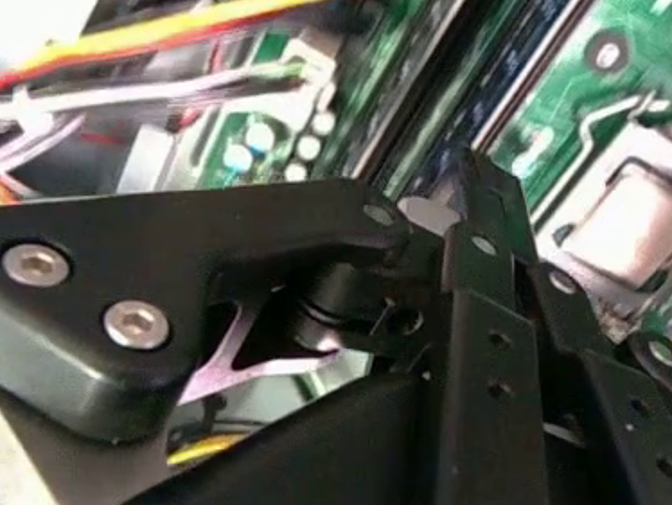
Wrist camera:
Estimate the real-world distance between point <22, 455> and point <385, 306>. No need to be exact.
about 2 inches
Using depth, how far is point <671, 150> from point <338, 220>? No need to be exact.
about 5 inches
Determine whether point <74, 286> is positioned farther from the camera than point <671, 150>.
no
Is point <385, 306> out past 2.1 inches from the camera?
yes
